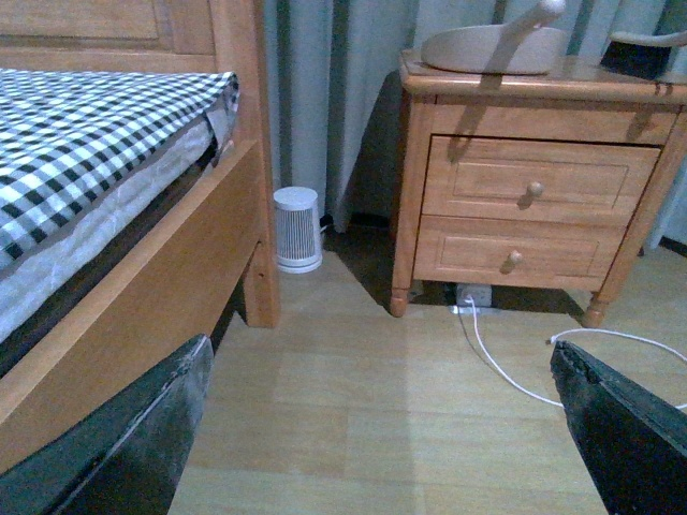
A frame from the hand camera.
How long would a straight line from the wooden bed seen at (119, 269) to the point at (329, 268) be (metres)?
0.784 metres
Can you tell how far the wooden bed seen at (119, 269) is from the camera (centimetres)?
33.6 centimetres
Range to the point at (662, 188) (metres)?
0.725 metres
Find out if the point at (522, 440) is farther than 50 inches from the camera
no
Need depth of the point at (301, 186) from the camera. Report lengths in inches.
45.2 inches
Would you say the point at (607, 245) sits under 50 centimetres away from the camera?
no
